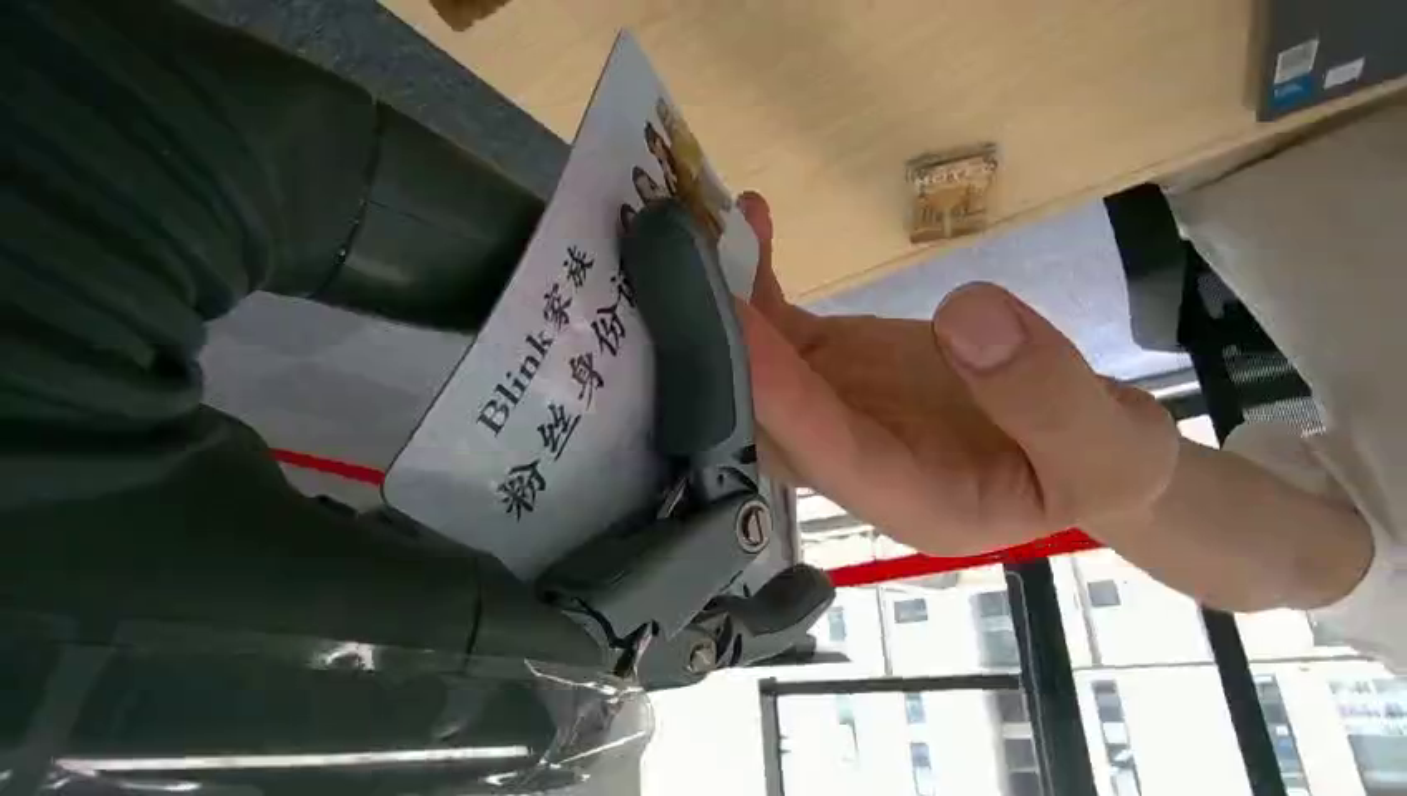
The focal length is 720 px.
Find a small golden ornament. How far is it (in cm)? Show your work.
Location: (949, 189)
Opposite edges: (913, 195), (987, 191)
Apparent size = √((987 − 913)² + (195 − 191)²) = 74 px
Real size ≈ 5.0 cm
Depth = focal length × real size / apparent size = 720 × 5.0 / 74 = 48.6 cm
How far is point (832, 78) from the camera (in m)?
0.383
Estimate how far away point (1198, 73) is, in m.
0.386
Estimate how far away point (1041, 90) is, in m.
0.396
